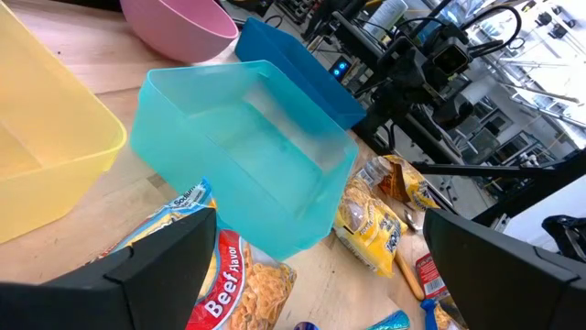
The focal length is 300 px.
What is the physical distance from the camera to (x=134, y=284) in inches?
2.39

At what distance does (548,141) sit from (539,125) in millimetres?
190

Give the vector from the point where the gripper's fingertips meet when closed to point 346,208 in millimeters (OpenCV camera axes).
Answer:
(50, 29, 243)

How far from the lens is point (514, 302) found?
0.07 meters

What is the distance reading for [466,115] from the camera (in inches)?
20.74

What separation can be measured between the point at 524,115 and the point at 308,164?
12.021ft

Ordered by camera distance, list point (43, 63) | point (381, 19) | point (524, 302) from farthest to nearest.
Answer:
point (381, 19)
point (43, 63)
point (524, 302)

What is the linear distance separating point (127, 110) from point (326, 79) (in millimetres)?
468

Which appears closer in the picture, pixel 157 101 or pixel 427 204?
pixel 157 101

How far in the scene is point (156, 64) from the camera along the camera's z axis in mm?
360

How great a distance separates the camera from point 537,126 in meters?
3.07

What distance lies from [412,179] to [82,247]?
54.5 cm

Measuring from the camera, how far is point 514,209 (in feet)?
2.20

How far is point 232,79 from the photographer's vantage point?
346mm

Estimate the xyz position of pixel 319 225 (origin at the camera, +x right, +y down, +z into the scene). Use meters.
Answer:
(0.020, 0.048, 0.249)

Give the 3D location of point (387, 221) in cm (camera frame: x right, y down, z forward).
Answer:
(12.1, 7.0, 38.8)

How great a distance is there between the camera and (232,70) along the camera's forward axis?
32.6cm

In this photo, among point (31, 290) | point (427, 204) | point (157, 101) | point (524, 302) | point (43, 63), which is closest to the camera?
point (31, 290)

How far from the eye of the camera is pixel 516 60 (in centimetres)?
312.8

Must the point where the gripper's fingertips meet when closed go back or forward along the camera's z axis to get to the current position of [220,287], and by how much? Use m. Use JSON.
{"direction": "forward", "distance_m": 0.055}

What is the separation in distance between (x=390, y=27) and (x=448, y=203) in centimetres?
99.8

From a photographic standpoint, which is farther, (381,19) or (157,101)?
(381,19)

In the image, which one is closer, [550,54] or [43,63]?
[43,63]

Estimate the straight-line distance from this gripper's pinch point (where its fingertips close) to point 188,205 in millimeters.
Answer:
115

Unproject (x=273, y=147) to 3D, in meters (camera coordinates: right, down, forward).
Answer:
(-0.031, -0.029, 0.409)

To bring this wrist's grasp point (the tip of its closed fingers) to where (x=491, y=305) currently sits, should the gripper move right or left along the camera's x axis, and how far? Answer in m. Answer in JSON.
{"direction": "right", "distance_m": 0.041}

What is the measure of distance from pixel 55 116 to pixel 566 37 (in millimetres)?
4122
